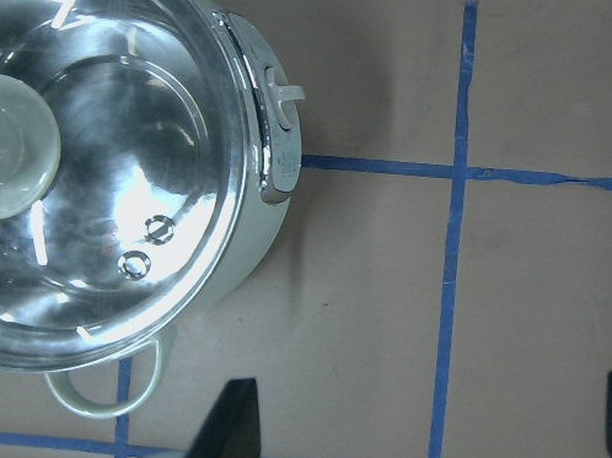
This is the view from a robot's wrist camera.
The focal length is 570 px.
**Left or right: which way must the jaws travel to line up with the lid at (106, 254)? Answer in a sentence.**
Relative to the gripper, the lid at (106, 254) is on the left.

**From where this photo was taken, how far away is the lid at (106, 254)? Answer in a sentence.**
The distance between the camera and the lid at (106, 254) comes out to 38.4 cm.

